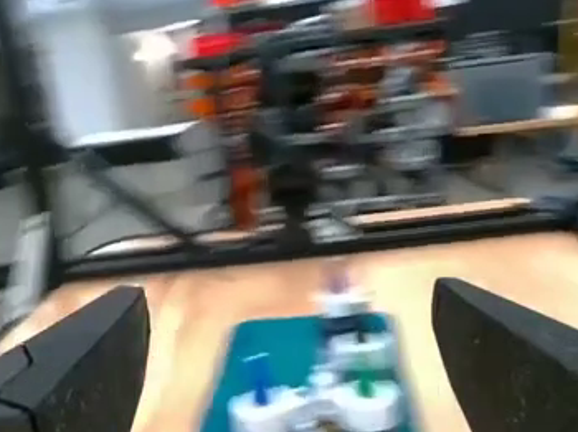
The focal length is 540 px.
Operator: Tell me whether the white cap near x=369, y=416 sits left of the fingers. Write 1 for yes and 0 for no.
Robot: 0
Operator: Report the distance the white cap near x=369, y=416 lies ahead of the fingertips along the gripper's heading. Use centimeters. Roughly is fine. Write numbers in words.
Robot: Eleven centimetres
Operator: In the wrist-mounted camera's picture, how far above or below the tool's aim does the white cap near x=369, y=416 appear (centimeters)? Roughly is fine. Write numbers in words.
Robot: Thirteen centimetres down
